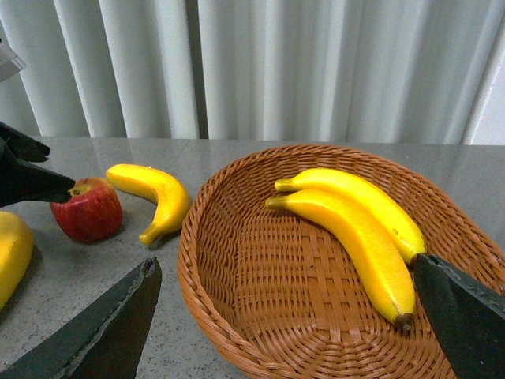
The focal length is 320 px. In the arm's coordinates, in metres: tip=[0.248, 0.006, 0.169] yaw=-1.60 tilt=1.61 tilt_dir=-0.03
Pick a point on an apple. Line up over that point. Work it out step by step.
Apple: pixel (90, 217)
Where the gripper would land: below the image
Offset right in the image: about -0.186 m
Offset up in the image: about 0.205 m
Image right, in the arm's axes = (cos(yaw), sin(yaw)) = (cos(-1.60), sin(-1.60)) = (-0.029, -1.000)
Image up, in the arm's axes = (-sin(yaw), cos(yaw)) = (1.000, -0.029)
Move = offset right * image right + offset up * image up = -0.186 * (-0.029, -1.000) + 0.205 * (1.000, -0.029) = (0.210, 0.180) m
Target = tip + move = (0.248, 0.006) + (0.210, 0.180) = (0.458, 0.186) m
Distance to move = sqrt(0.210^2 + 0.180^2) = 0.277 m
Lined up already (within 0.02 m)? 0.277 >= 0.02, so no
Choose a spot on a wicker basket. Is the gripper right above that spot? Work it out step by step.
Wicker basket: pixel (272, 288)
Where the gripper would land: below the image
Offset right in the image: about 0.005 m
Offset up in the image: about 0.131 m
Image right, in the arm's axes = (cos(yaw), sin(yaw)) = (cos(-1.60), sin(-1.60)) = (-0.029, -1.000)
Image up, in the arm's axes = (-sin(yaw), cos(yaw)) = (1.000, -0.029)
Move = offset right * image right + offset up * image up = 0.005 * (-0.029, -1.000) + 0.131 * (1.000, -0.029) = (0.131, -0.009) m
Target = tip + move = (0.248, 0.006) + (0.131, -0.009) = (0.379, -0.003) m
Distance to move = sqrt(0.131^2 + (-0.009)^2) = 0.131 m
Lined up (within 0.02 m)? 0.131 >= 0.02, so no
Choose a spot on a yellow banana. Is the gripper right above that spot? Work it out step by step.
Yellow banana: pixel (407, 237)
Where the gripper would land: below the image
Offset right in the image: about 0.133 m
Offset up in the image: about 0.163 m
Image right, in the arm's axes = (cos(yaw), sin(yaw)) = (cos(-1.60), sin(-1.60)) = (-0.029, -1.000)
Image up, in the arm's axes = (-sin(yaw), cos(yaw)) = (1.000, -0.029)
Move = offset right * image right + offset up * image up = 0.133 * (-0.029, -1.000) + 0.163 * (1.000, -0.029) = (0.159, -0.138) m
Target = tip + move = (0.248, 0.006) + (0.159, -0.138) = (0.407, -0.132) m
Distance to move = sqrt(0.159^2 + (-0.138)^2) = 0.211 m
Lined up (within 0.02 m)? 0.211 >= 0.02, so no
